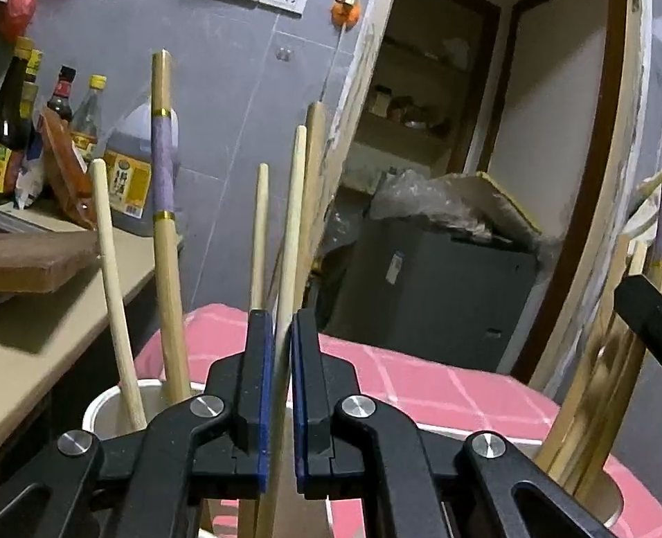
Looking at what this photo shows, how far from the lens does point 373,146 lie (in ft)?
6.820

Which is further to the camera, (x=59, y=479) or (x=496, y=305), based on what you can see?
(x=496, y=305)

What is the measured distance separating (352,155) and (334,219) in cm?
35.4

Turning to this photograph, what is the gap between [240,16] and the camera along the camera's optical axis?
0.666 m

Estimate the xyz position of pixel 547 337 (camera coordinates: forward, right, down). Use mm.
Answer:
(1022, 578, 195)

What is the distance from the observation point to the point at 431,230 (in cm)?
124.5

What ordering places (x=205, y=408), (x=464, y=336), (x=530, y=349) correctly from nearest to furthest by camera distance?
(x=205, y=408)
(x=530, y=349)
(x=464, y=336)

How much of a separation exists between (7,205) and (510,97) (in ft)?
6.567

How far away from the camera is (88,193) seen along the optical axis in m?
0.580

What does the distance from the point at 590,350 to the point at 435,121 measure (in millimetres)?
2112

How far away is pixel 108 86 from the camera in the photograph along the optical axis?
660mm

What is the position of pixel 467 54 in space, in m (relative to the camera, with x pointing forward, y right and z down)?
(1.967, 0.759, -1.101)

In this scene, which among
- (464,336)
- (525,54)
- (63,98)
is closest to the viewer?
(63,98)

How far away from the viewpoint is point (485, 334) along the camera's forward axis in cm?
135.3

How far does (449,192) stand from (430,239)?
24.1 centimetres

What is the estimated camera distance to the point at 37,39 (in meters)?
0.605

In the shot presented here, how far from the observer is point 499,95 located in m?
1.867

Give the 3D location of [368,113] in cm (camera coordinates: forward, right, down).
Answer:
(201.3, 19.7, -76.6)

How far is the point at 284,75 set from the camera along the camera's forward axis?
71.0 cm

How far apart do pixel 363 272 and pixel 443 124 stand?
1.032 metres

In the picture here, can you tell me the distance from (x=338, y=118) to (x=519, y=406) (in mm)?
574

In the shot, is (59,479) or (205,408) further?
(205,408)

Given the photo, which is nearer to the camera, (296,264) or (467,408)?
(296,264)
